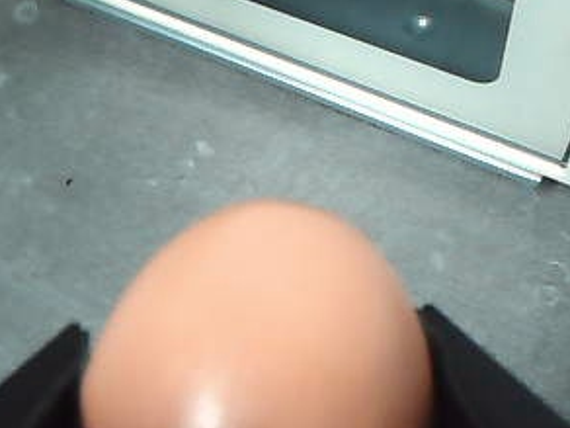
1. In terms of distance to the camera, which is greater: the spot at pixel (4, 280) or the spot at pixel (389, 417)?
The spot at pixel (4, 280).
2. Check which of the spot at pixel (284, 317) and the spot at pixel (77, 112) is farther from the camera.
The spot at pixel (77, 112).
3. Tell me how far into the scene the spot at pixel (463, 217) sits, measured from the camera. Give it in centimeters. Roughly is fine.
41 cm.
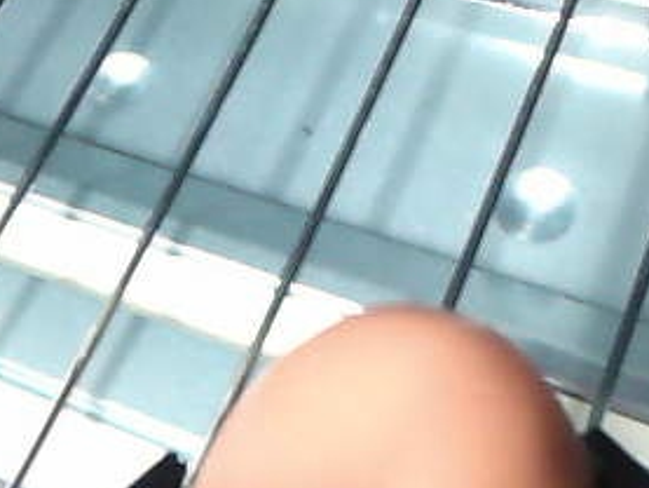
4. In terms of distance to the camera, which is greater: the spot at pixel (343, 5) or the spot at pixel (251, 329)?
The spot at pixel (343, 5).
5. Tell me how far into the scene the spot at pixel (48, 221) sits, measured from the camera. Give it in centimeters. Roughly is fine.
22 cm.
